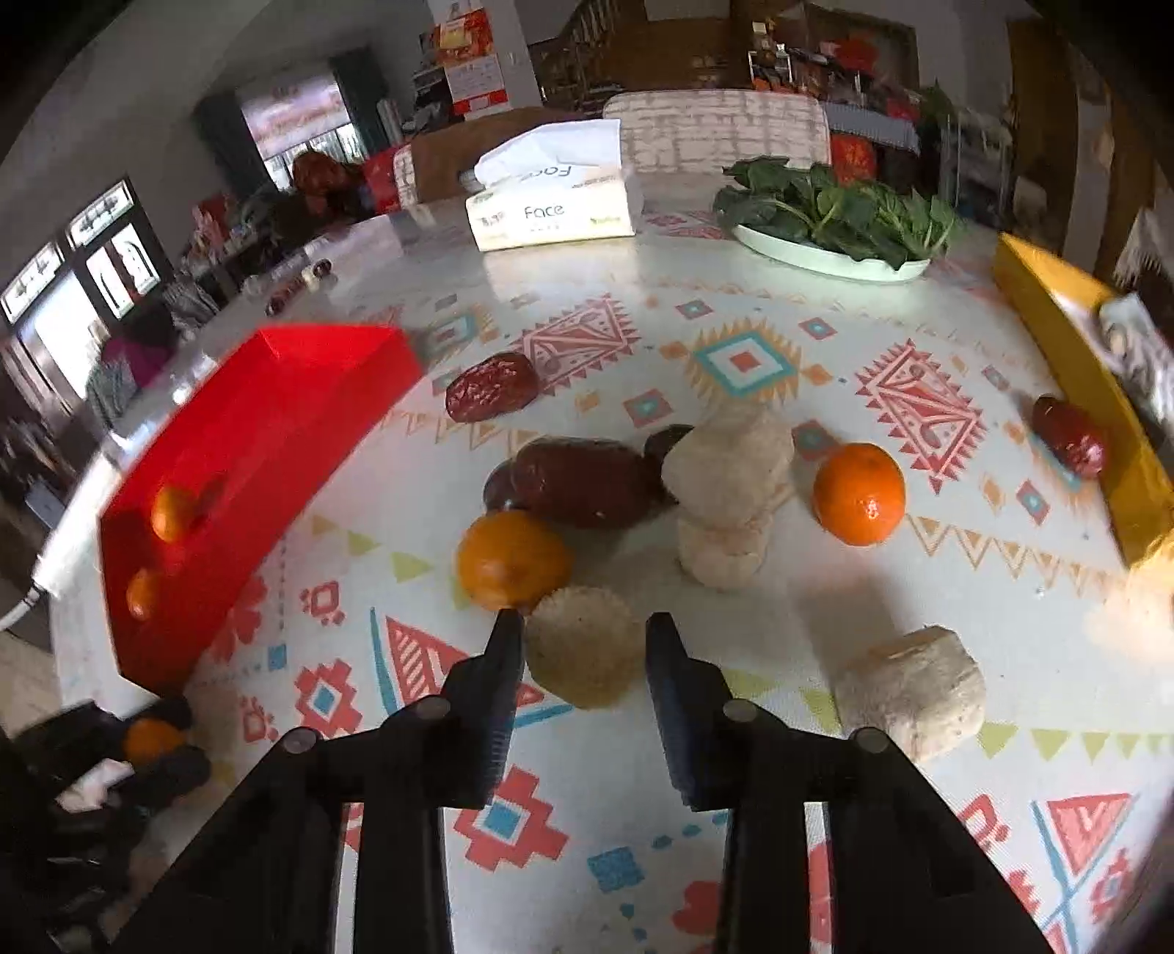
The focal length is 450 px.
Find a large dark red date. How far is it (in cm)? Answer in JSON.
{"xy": [587, 481], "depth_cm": 12.0}
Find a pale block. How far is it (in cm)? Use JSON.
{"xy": [910, 690], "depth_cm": 7.4}
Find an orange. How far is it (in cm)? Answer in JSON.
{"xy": [513, 561], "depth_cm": 11.7}
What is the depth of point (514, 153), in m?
0.29
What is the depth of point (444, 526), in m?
0.17
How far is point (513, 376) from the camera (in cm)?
18.6
